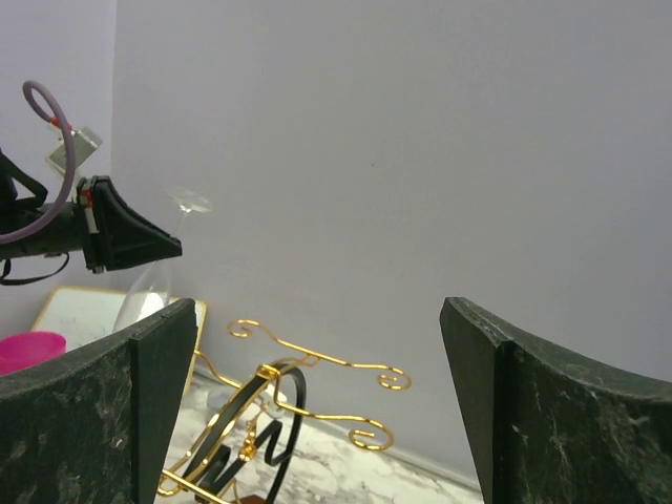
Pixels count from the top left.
checking depth order, pixel (626, 144) or pixel (334, 337) nearer the camera?
pixel (626, 144)
The rack located at (298, 391) to pixel (135, 264), how far?
24.7cm
Estimate the distance from the camera to pixel (135, 264).
48.9cm
Measure the straight-line distance from pixel (504, 132) to pixel (334, 337).
45.5cm
